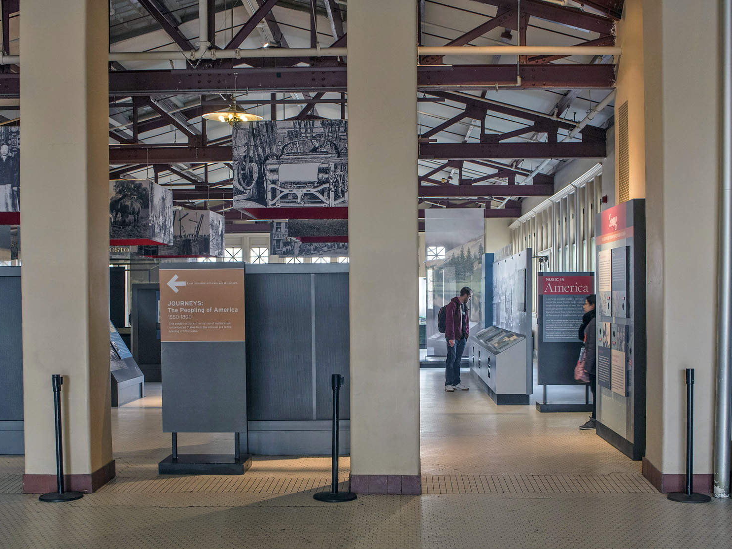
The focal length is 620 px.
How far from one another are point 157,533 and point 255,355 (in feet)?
6.90

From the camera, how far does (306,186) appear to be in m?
7.16

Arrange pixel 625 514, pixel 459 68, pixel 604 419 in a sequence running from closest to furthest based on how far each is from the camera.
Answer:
pixel 625 514 < pixel 604 419 < pixel 459 68

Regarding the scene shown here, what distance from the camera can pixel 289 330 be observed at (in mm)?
5945

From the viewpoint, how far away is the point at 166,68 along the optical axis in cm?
1313

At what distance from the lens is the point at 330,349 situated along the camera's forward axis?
19.5 feet

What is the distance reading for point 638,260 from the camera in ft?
18.3

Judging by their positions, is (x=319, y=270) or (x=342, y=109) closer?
(x=319, y=270)

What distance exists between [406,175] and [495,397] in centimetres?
524

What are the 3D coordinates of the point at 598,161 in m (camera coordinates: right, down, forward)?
(4.83, -2.34, 12.63)

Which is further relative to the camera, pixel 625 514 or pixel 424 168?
pixel 424 168

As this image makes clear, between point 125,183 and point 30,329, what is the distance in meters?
5.71

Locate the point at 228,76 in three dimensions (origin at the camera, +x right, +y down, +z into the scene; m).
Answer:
(-1.85, -2.68, 8.48)

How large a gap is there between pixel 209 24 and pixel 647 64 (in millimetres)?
5554

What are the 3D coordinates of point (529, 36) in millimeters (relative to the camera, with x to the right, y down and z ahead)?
(2495, -3640, 9334)

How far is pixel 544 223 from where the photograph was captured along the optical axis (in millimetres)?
19199

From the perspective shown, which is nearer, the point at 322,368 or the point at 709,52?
the point at 709,52

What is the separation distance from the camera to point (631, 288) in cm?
564

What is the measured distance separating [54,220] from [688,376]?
5.07 meters

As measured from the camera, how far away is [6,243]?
11787 mm

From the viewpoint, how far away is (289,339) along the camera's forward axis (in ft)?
19.5

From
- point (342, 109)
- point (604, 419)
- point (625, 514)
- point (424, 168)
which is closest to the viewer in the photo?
point (625, 514)

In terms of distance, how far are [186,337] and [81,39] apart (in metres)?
2.58
